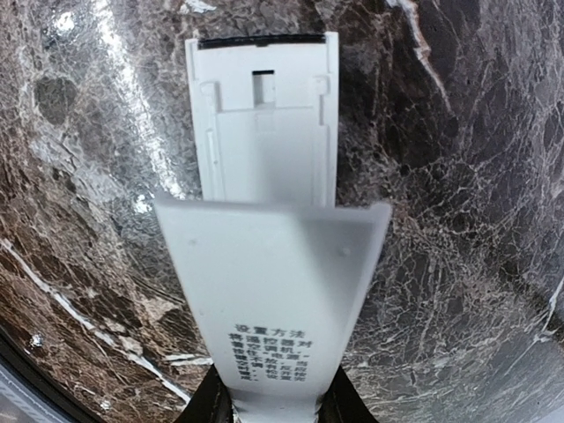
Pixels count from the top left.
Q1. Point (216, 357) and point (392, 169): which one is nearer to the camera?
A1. Point (216, 357).

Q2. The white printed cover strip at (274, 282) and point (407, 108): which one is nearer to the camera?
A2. The white printed cover strip at (274, 282).

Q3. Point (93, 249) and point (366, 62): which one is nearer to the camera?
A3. Point (366, 62).

